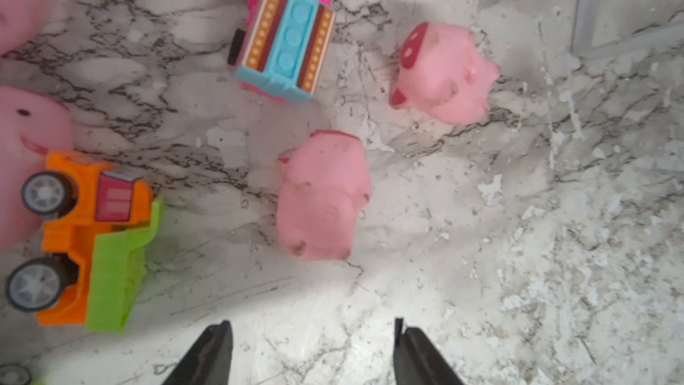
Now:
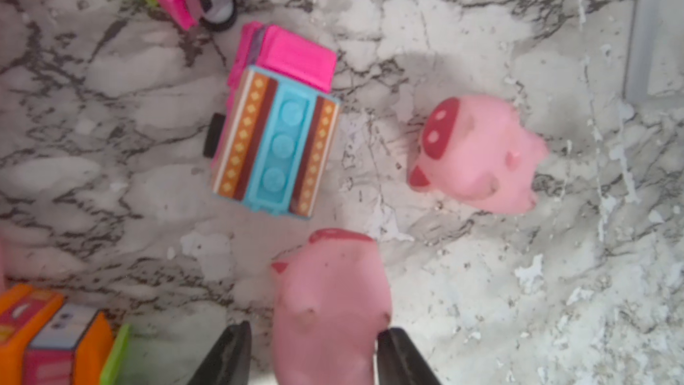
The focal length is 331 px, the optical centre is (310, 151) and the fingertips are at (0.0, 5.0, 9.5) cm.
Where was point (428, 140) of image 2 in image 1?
[404, 56]
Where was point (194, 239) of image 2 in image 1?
[217, 133]
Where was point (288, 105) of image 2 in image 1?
[298, 7]
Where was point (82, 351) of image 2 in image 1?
[138, 187]
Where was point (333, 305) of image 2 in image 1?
[326, 180]
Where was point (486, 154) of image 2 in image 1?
[448, 65]
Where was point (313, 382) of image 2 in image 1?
[306, 236]
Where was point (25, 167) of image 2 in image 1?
[88, 63]
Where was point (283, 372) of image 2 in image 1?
[283, 230]
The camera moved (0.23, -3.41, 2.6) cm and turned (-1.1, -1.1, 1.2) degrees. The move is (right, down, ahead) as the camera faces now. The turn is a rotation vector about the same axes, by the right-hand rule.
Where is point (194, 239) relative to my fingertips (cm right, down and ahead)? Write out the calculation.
Same point in image 1: (217, 133)
Lens distortion: small
Without the rotation = (217, 133) rotated by (1.1, 1.1, -1.2) degrees = (223, 129)
Parallax in y = 129 - 239 = -110 px
Pixels from centre = 129 - 151 = -22 px
Depth = (focal length * move down - pixels from centre * move ahead) / parallax = (331 * (-3.41) - (-22) * 2.6) / (-110) = (-1128.71 - (-57.2)) / (-110) = -1071.51 / (-110) = 9.7 cm
Right of the camera: about -3.4 cm
Down from the camera: about 2.4 cm
Offset = (right, down, depth) - fingertips = (-3.4, 2.4, 9.7) - (0.0, 5.0, 9.5) = (-3.4, -2.6, 0.2) cm
Between the fingers? no
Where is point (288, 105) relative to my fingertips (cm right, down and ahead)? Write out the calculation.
Same point in image 1: (298, 7)
Lens distortion: small, but non-square pixels can throw off triangulation
Estimated depth: about 7.8 cm
Right of the camera = (x - centre x) * depth / focal length = (288 - 310) * 7.8 / 331 = -0.5 cm
Down from the camera = (y - centre y) * depth / focal length = (105 - 151) * 7.8 / 331 = -1.1 cm
Offset = (right, down, depth) - fingertips = (-0.5, -1.1, 7.8) - (0.0, 5.0, 9.5) = (-0.5, -6.1, -1.7) cm
Between the fingers? no
